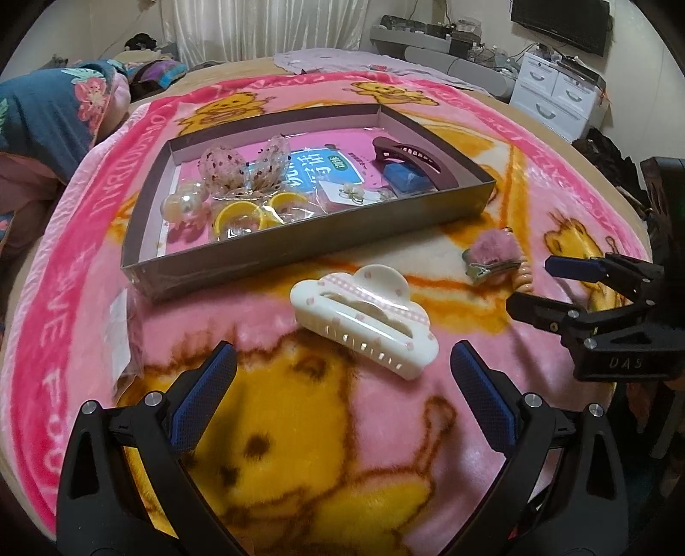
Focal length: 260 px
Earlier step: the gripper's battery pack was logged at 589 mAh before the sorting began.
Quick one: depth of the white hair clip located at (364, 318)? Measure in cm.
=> 12.0 cm
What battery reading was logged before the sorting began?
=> 589 mAh
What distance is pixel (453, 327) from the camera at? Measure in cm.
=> 14.9 cm
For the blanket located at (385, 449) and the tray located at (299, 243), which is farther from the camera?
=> The tray
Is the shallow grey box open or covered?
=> The grey box is open at the top.
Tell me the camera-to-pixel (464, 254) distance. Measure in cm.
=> 18.6 cm
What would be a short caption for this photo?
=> Gripper over hair accessories on a bed
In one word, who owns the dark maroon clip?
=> Unknown
